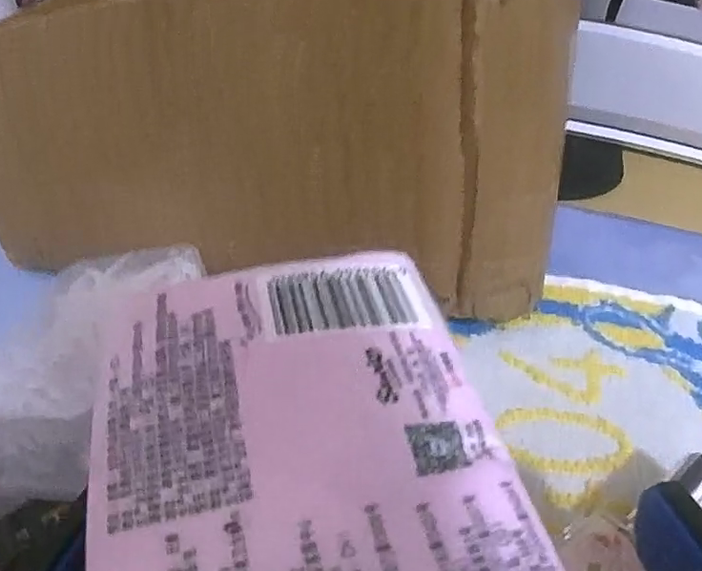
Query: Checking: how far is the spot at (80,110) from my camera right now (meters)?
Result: Approx. 0.165 meters.
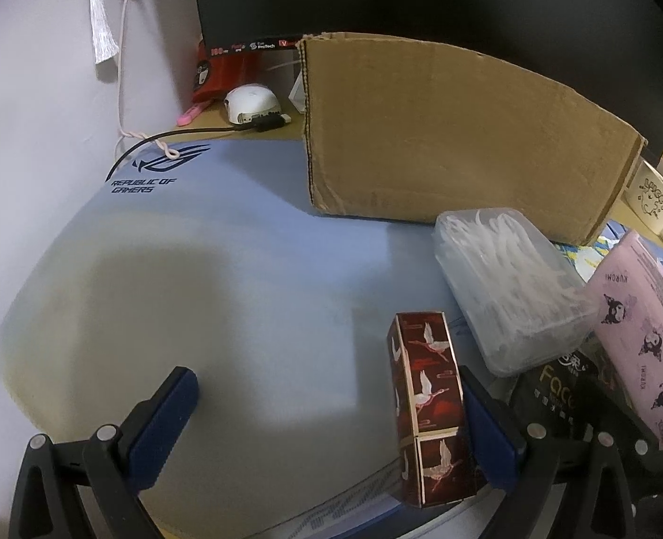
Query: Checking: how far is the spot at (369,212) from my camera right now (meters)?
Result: Approx. 0.168 meters.
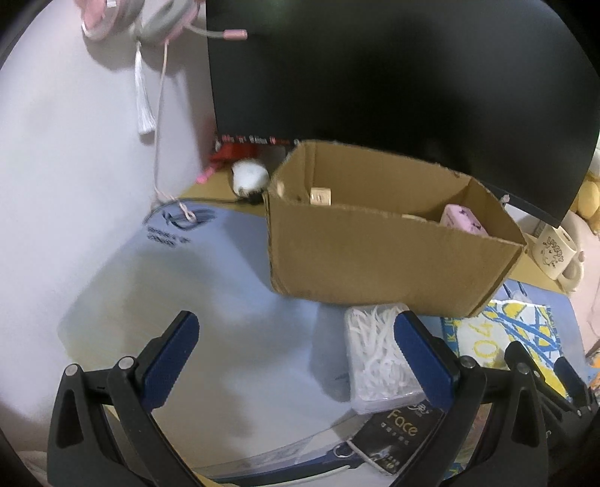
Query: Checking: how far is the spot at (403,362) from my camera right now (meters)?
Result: Approx. 0.135 meters.
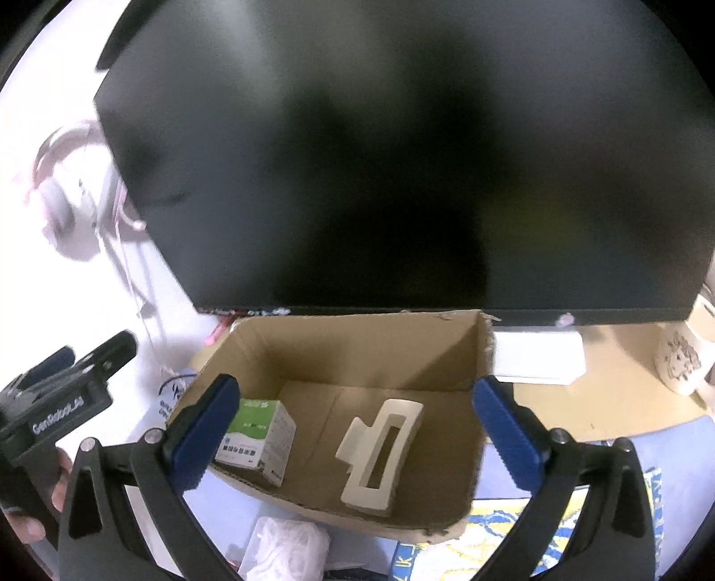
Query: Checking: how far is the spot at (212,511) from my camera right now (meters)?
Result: Approx. 0.188 meters.
